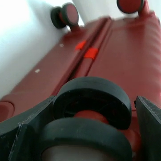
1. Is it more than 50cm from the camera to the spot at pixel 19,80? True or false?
False
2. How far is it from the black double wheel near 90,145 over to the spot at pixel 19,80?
Approximately 26cm.
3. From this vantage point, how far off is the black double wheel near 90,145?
8cm from the camera.
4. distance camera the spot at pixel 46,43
The depth is 40cm.
